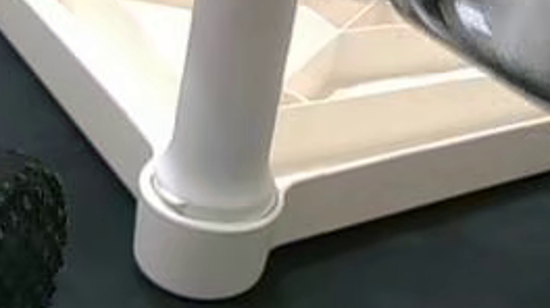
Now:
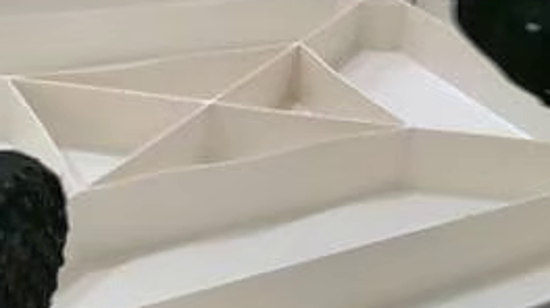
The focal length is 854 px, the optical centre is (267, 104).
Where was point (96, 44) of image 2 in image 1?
out of view
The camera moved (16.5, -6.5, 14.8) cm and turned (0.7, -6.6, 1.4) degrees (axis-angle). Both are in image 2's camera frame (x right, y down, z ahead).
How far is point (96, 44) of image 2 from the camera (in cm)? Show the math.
Match in image 1: out of view, so can't triangulate
Depth by eye ~ 45.6 cm
